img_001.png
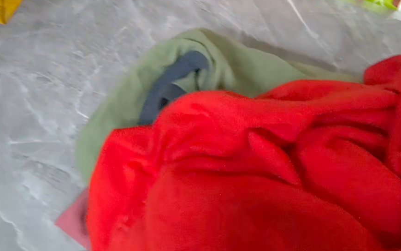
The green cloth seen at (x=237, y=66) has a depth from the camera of 246mm.
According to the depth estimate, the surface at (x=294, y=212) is 151mm from the camera.
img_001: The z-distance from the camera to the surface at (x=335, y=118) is 180mm.
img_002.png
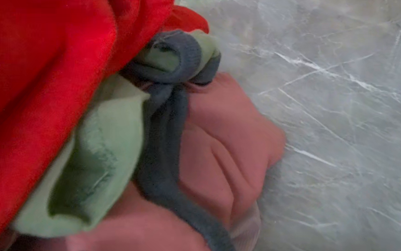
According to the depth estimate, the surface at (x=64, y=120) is 106mm from the camera.
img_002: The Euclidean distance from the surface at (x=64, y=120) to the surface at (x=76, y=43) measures 26mm.
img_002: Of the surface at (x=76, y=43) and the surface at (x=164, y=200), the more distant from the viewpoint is the surface at (x=164, y=200).
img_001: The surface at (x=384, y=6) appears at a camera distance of 441mm.
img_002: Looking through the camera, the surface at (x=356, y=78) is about 276mm away.
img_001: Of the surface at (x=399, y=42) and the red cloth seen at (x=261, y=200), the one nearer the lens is the red cloth seen at (x=261, y=200).
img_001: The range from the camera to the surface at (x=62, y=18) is 417mm.
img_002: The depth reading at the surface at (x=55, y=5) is 103mm.
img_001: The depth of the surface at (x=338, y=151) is 162mm.
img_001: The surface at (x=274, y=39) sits 397mm from the camera.
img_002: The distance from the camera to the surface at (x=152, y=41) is 168mm.
